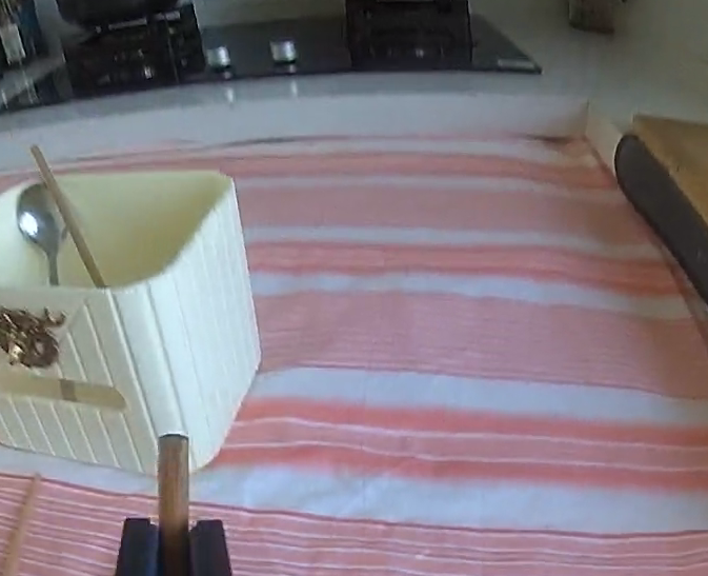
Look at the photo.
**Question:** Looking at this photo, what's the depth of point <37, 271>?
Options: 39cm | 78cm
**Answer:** 39cm

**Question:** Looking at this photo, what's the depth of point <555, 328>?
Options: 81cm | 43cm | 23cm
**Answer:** 43cm

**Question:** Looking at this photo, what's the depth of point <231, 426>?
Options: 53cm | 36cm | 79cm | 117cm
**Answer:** 36cm

